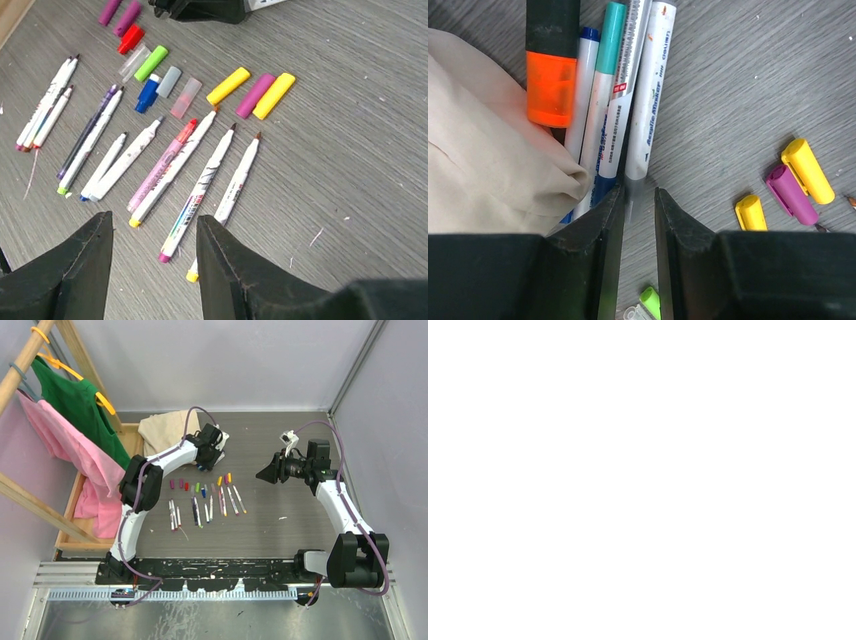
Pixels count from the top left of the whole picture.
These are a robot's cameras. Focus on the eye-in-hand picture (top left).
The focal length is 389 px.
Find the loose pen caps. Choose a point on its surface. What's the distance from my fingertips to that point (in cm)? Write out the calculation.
Where the fingertips would meet: at (153, 222), depth ≈ 14.9 cm
Loose pen caps: at (228, 86), depth ≈ 33.9 cm
Forward = object depth - fingertip depth = 33.9 - 14.9 = 19.0 cm
Right of the fingertips ≈ 6.2 cm
Down from the fingertips ≈ -9.6 cm
Straight-line distance = sqrt(forward^2 + right^2 + down^2) = sqrt(19.0^2 + 6.2^2 + (-9.6)^2) = 22.2 cm
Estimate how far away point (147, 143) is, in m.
0.378
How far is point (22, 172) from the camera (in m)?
0.473
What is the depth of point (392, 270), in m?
0.255
